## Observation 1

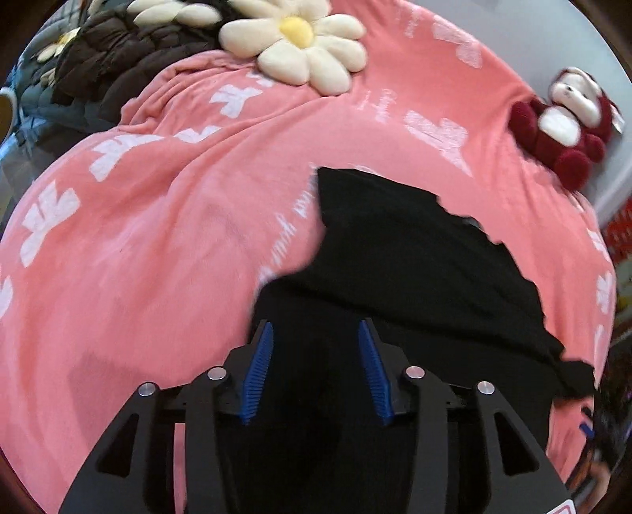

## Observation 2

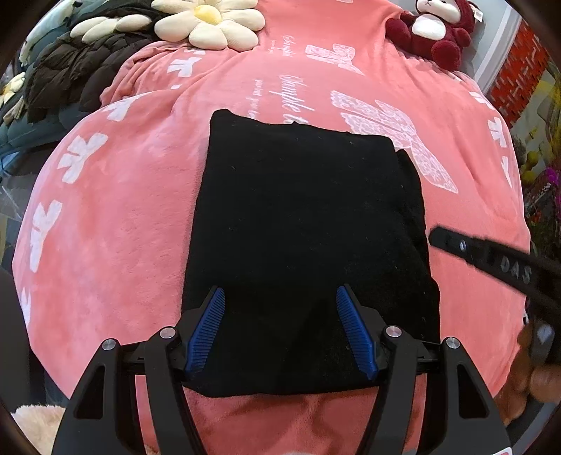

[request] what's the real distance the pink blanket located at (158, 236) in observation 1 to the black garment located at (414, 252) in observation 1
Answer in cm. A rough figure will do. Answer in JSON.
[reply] {"value_cm": 24}
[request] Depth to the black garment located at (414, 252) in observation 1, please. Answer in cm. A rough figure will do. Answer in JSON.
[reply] {"value_cm": 21}
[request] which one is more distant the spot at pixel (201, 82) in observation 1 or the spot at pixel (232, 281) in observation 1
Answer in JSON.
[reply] {"value": "spot at pixel (201, 82) in observation 1"}
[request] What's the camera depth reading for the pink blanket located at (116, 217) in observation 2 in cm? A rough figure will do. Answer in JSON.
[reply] {"value_cm": 19}
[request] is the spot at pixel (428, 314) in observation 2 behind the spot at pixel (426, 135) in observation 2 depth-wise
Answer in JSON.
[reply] {"value": false}
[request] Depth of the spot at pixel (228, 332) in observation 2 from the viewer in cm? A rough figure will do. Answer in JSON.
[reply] {"value_cm": 12}
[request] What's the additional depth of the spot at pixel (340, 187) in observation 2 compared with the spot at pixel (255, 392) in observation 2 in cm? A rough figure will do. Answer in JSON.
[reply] {"value_cm": 5}
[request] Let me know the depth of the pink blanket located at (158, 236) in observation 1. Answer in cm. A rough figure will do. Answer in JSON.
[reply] {"value_cm": 18}
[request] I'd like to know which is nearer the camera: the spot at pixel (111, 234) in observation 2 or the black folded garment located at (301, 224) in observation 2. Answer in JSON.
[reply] {"value": "black folded garment located at (301, 224) in observation 2"}
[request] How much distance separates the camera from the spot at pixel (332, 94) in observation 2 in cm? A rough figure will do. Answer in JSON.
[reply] {"value_cm": 35}
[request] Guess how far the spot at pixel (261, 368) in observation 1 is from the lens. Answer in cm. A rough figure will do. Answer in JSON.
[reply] {"value_cm": 9}
